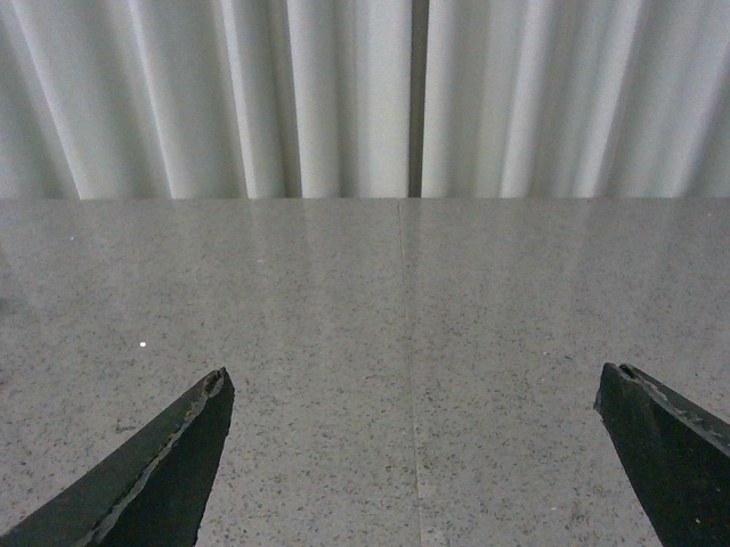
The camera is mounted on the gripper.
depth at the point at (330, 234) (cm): 55
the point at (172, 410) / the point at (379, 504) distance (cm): 20
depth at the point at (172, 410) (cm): 8
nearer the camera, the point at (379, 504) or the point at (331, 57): point at (379, 504)
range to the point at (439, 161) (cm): 65
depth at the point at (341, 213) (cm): 61
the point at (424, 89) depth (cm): 61
